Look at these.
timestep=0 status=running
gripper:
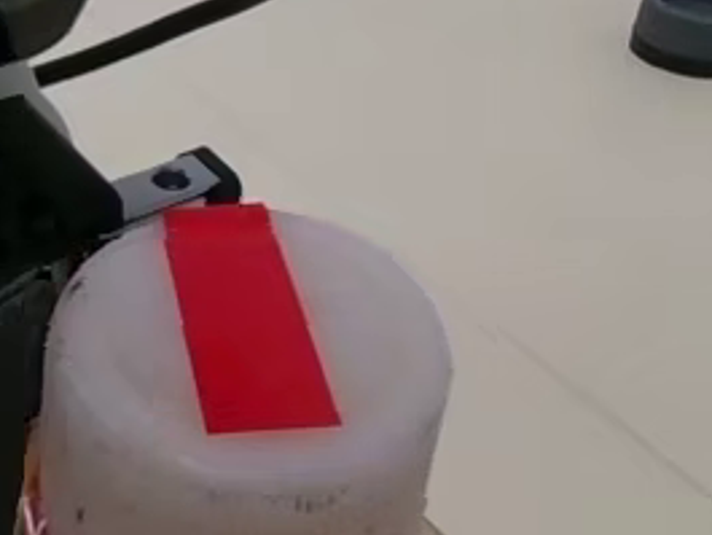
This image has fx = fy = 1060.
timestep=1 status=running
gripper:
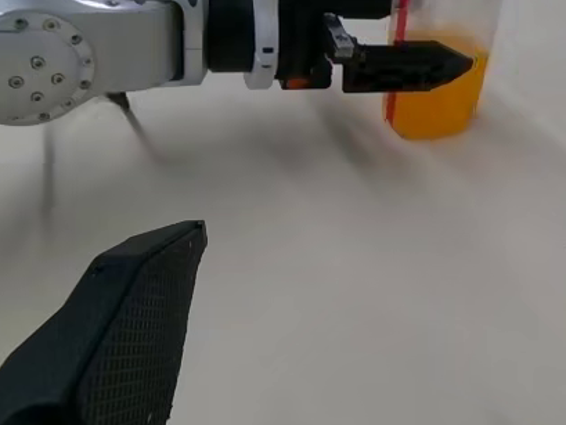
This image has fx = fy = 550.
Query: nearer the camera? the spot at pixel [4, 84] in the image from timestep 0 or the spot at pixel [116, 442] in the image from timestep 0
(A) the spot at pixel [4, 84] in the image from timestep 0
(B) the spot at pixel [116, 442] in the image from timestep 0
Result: (B)
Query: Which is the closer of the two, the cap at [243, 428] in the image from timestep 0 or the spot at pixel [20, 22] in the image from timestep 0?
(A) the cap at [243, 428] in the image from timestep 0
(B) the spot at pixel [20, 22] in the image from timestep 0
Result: (A)
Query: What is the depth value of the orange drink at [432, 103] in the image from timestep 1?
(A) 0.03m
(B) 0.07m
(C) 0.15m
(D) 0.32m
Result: (D)
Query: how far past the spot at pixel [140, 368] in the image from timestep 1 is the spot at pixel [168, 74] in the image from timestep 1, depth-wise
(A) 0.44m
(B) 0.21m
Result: (B)
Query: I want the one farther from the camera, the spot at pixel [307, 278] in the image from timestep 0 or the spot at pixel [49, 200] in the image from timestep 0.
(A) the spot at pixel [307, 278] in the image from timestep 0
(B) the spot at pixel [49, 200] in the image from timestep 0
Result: (B)
